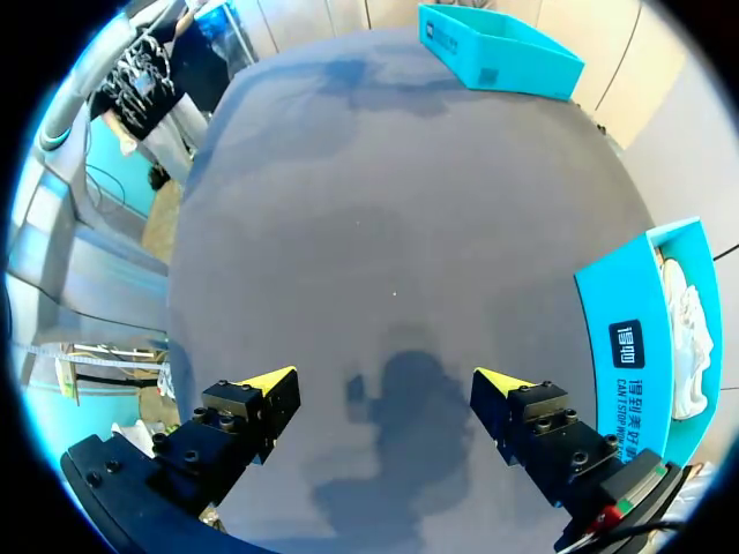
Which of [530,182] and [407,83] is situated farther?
[407,83]

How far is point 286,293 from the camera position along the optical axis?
0.29 metres

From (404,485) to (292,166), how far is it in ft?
1.57

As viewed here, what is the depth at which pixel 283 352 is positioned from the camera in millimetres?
268

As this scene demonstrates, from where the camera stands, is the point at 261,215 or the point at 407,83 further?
the point at 407,83

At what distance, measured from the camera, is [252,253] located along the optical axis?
1.001 feet

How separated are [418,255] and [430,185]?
10.5cm

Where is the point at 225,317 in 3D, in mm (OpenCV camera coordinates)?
(-225, 48, 286)

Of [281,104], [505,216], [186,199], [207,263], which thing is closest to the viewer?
[505,216]

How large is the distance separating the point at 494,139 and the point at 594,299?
0.29 m

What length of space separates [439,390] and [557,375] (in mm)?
154

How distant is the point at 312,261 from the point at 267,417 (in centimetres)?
23.0

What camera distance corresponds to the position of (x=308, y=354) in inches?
10.44

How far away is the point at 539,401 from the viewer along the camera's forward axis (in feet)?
0.20

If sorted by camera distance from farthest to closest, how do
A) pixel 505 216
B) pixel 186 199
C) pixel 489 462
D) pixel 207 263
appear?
pixel 186 199 → pixel 207 263 → pixel 505 216 → pixel 489 462

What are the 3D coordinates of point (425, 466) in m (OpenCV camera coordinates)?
(0.046, 0.213, 0.221)

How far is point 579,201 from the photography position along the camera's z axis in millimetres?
283

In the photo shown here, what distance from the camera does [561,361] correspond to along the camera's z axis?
234mm

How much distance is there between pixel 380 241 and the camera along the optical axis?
291 mm

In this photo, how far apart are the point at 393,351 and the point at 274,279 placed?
0.575ft

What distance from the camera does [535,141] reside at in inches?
12.44

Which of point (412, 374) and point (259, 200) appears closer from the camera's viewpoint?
point (412, 374)

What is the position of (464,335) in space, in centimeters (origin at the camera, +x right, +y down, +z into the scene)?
(8.7, 5.7, 25.6)
